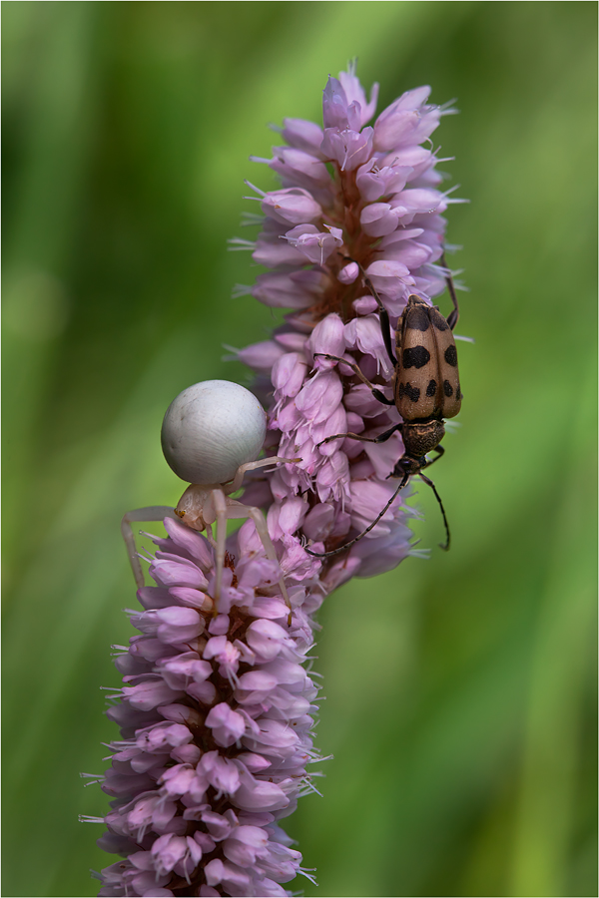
Q1. Please compute the straight-line distance between the spotted beetle at 414,390 and point 390,551. A rough figure will do. Tell me briefly.
A1. Straight line: 0.01 meters.

Q2. Distance of the white crab spider from the lens? A rough figure will do. Tell me briefly.
A2. 0.06 meters from the camera.

Q3. the depth at the spotted beetle? A rough figure will do. Answer in a sentence.
A3. The depth is 0.06 meters.

Q4. distance camera point 293,561
A rough figure will do. Tell me briefly.
A4. Maybe 0.06 meters.

Q5. Could you estimate how far point 312,483 is from the camera? A rough figure will do. Answer in a sentence.
A5. I'd estimate 0.06 meters.

